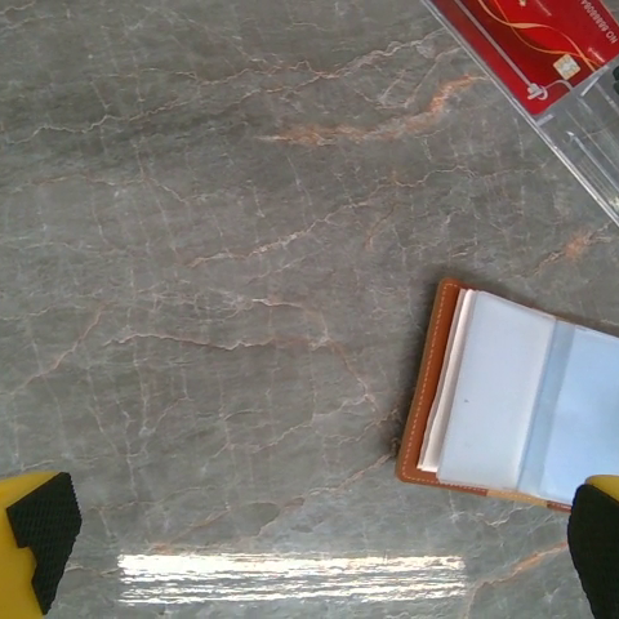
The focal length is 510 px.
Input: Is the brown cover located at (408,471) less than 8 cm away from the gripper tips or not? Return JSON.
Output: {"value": false}
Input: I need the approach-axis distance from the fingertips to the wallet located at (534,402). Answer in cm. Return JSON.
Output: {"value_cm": 15.2}
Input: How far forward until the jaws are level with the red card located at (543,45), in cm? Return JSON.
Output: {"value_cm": 22.0}
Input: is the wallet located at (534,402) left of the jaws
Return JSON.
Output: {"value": false}
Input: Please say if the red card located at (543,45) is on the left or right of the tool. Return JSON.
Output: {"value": "right"}
